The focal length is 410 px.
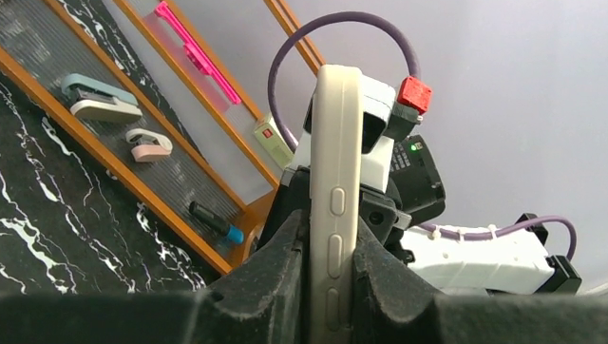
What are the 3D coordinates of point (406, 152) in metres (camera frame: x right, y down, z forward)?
(0.077, -0.015, 0.305)

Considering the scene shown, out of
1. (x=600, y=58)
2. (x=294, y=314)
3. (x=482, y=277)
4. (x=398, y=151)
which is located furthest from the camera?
(x=600, y=58)

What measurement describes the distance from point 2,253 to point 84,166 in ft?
0.519

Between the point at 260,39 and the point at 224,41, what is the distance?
0.229 ft

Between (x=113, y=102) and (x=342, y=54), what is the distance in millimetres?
383

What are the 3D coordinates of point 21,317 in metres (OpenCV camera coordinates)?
(-0.022, 0.012, 0.034)

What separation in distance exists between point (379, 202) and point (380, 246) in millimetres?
119

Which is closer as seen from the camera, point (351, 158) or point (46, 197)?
point (351, 158)

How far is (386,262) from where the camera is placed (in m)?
0.095

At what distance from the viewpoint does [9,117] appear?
1.527 feet

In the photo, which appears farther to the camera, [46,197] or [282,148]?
[282,148]

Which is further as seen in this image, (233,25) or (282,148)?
(233,25)

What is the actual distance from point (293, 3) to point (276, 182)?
0.349m

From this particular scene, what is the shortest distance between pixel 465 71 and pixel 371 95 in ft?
1.842

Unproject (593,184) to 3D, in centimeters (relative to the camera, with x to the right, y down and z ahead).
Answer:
(52.3, 2.3, 70.0)

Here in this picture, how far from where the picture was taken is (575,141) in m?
0.686

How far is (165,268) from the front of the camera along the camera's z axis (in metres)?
0.549

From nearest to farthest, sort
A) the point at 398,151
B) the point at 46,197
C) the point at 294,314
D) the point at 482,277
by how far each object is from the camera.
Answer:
the point at 294,314
the point at 398,151
the point at 482,277
the point at 46,197

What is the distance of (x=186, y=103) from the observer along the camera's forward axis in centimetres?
79.3

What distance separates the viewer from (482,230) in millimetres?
418

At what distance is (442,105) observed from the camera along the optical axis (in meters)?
0.720

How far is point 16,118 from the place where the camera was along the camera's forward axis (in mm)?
472

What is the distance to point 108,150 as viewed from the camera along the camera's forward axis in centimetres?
53.8
